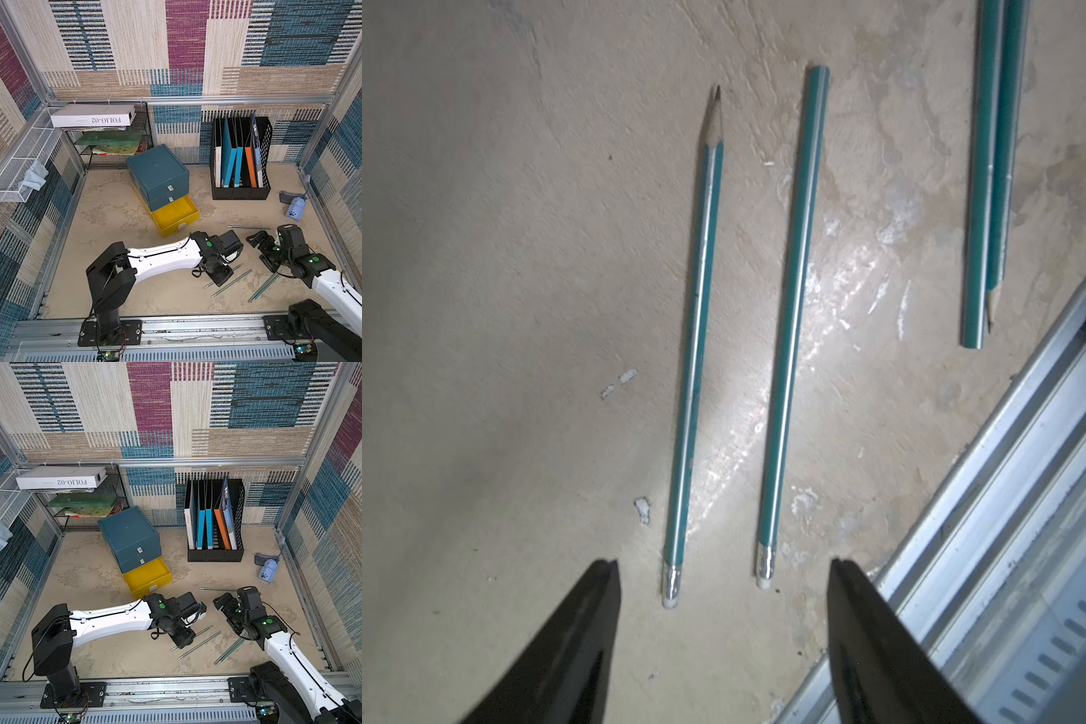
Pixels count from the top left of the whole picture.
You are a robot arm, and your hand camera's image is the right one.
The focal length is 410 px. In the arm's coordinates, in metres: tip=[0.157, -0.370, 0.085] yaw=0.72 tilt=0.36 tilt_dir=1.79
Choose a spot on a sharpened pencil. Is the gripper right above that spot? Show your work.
Sharpened pencil: pixel (693, 350)
Spot straight below the gripper: (703, 465)
Offset right in the image ≈ -0.004 m
Offset up in the image ≈ 0.043 m
Image right, in the arm's axes = (cos(yaw), sin(yaw)) = (cos(0.72), sin(0.72)) = (0.752, 0.659)
Image up, in the arm's axes = (-sin(yaw), cos(yaw)) = (-0.659, 0.752)
Move = offset right × image right + offset up × image up = -0.004 × (0.752, 0.659) + 0.043 × (-0.659, 0.752) = (-0.031, 0.030) m
Target = tip + move = (0.157, -0.370) + (-0.031, 0.030) = (0.126, -0.340) m
Length of the move = √((-0.031)² + 0.030²) = 0.043 m
Lined up (within 0.02 m)? 0.043 ≥ 0.02, so no
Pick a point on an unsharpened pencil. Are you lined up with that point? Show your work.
Unsharpened pencil: pixel (792, 320)
Spot straight below the gripper: (703, 465)
Offset right in the image ≈ 0.033 m
Offset up in the image ≈ 0.053 m
Image right, in the arm's axes = (cos(yaw), sin(yaw)) = (cos(0.72), sin(0.72)) = (0.752, 0.659)
Image up, in the arm's axes = (-sin(yaw), cos(yaw)) = (-0.659, 0.752)
Move = offset right × image right + offset up × image up = 0.033 × (0.752, 0.659) + 0.053 × (-0.659, 0.752) = (-0.010, 0.062) m
Target = tip + move = (0.157, -0.370) + (-0.010, 0.062) = (0.147, -0.308) m
Length of the move = √((-0.010)² + 0.062²) = 0.063 m
Lined up (within 0.02 m)? 0.063 ≥ 0.02, so no
